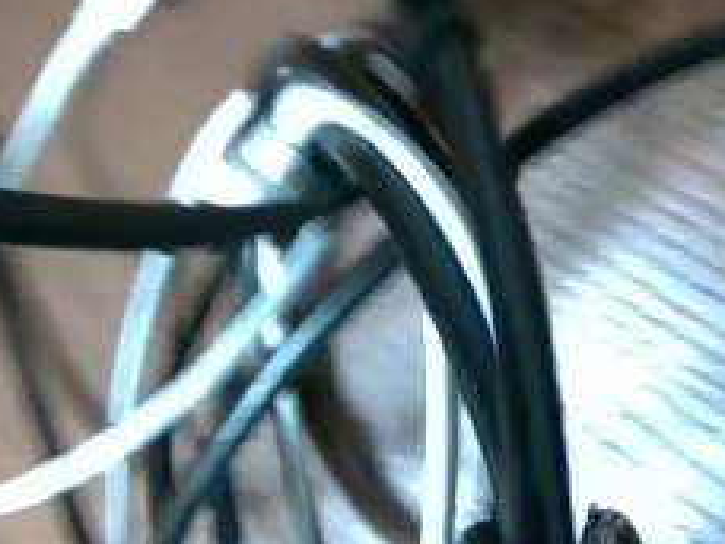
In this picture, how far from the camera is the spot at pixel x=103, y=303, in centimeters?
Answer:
Around 21.8 centimeters.
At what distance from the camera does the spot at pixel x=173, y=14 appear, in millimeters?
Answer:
198 millimeters or so.
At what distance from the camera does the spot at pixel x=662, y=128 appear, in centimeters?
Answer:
About 14.7 centimeters from the camera.
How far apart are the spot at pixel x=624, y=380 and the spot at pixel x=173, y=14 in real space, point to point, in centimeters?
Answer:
I'd say 10.7 centimeters.
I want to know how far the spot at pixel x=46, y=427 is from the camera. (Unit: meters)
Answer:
That's 0.234 meters.
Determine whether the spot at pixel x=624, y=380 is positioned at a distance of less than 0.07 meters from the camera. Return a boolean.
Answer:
False
